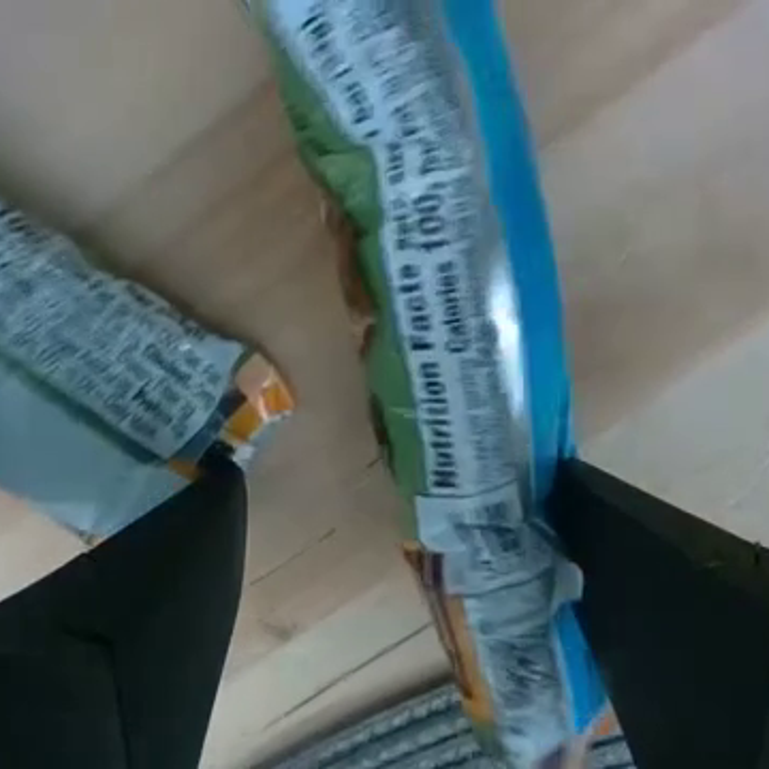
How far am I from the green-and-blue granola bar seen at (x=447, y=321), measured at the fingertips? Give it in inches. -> ~1.5in.
